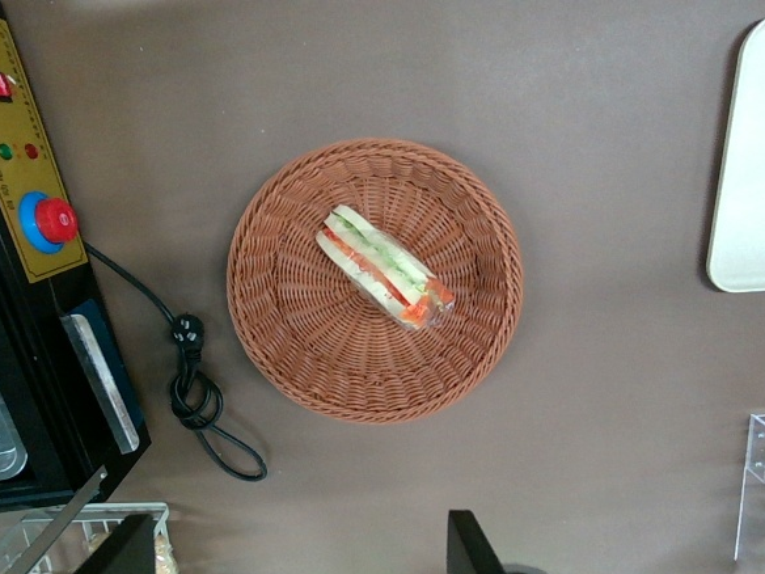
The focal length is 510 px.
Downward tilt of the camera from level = 76°
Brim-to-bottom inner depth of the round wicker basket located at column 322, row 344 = 42 mm
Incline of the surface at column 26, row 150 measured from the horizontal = 84°
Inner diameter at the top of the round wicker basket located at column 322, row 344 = 274 mm
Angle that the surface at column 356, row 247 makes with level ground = 51°
